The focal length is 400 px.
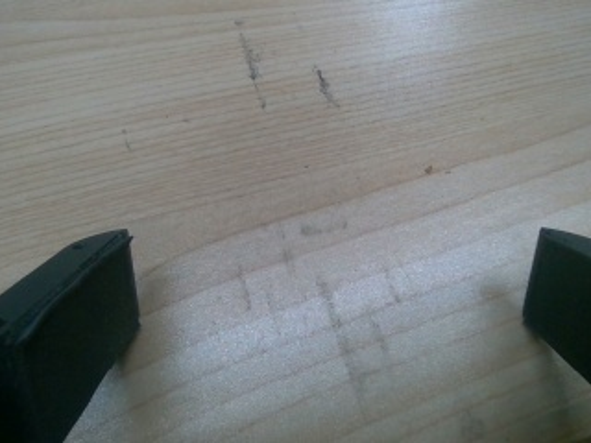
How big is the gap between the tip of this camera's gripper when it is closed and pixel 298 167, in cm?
2.5

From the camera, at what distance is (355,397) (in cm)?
9.0

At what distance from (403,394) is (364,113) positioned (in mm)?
81

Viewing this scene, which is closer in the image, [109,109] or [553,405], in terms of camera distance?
[553,405]

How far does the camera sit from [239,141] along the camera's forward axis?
121mm

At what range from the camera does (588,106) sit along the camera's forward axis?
128mm

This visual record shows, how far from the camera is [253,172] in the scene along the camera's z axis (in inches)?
4.57

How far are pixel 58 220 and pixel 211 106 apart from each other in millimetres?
56

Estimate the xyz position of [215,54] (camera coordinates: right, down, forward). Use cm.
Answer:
(-2.8, -5.7, 13.7)

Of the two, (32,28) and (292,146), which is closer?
(292,146)

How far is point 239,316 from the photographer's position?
0.098 meters

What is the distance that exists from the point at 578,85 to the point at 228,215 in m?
0.122

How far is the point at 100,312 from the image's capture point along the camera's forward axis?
73 mm

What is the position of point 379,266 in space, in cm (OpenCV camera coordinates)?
(2.2, 1.2, 10.4)

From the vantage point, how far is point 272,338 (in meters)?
0.096

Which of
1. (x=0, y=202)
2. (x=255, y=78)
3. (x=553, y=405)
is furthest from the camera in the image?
(x=255, y=78)

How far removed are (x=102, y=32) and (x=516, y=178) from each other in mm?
146

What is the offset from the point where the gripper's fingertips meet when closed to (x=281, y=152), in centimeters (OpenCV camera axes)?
(-1.2, -2.8, 0.6)

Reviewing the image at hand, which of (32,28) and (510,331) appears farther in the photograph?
(32,28)

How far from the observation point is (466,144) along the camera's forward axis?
4.77 inches

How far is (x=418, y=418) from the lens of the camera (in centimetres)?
8.9

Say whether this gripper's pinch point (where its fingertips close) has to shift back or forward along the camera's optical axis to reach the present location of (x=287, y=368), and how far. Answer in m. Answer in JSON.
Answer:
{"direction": "back", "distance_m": 0.021}

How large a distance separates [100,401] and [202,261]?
0.039 metres

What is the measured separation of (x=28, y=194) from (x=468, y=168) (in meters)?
0.127

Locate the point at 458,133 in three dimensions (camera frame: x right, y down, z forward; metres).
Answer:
(0.050, -0.027, 0.123)

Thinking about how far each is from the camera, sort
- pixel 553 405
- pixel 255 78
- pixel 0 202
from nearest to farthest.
pixel 553 405 < pixel 0 202 < pixel 255 78

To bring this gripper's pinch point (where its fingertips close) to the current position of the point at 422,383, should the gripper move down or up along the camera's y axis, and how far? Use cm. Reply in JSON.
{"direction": "down", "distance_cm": 3.0}
